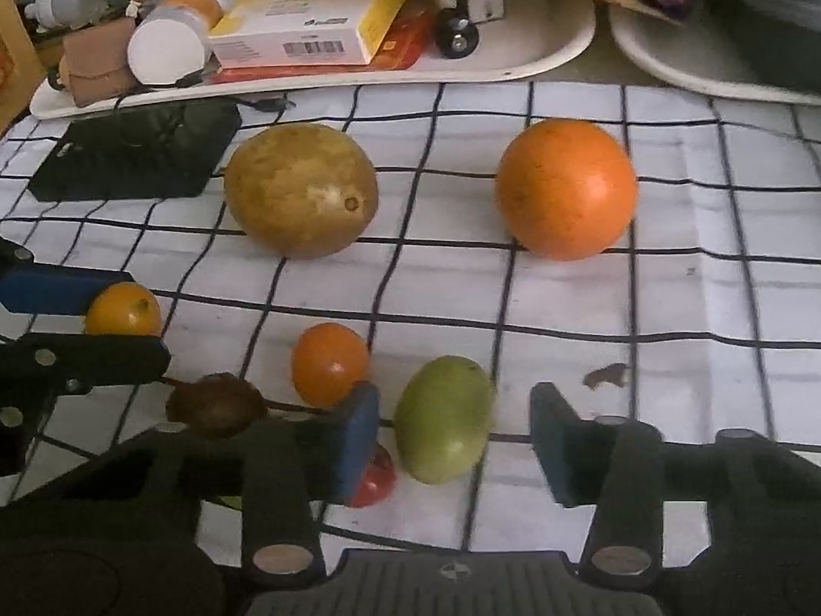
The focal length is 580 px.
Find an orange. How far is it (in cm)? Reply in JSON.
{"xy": [566, 180], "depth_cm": 18.9}
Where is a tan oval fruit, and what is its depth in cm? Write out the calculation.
Position in the image: (300, 183)
Edges: (243, 229), (362, 150)
Size in the image = √((362 − 243)² + (229 − 150)²) = 143 px
Actual size ≈ 5.5 cm
Distance = focal length × actual size ÷ size in the image = 580 × 5.5 ÷ 143 = 22.3 cm
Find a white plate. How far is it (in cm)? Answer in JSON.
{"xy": [544, 27], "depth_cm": 31.8}
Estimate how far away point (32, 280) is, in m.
0.160
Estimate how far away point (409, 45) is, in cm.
32.2
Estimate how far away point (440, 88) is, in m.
0.293
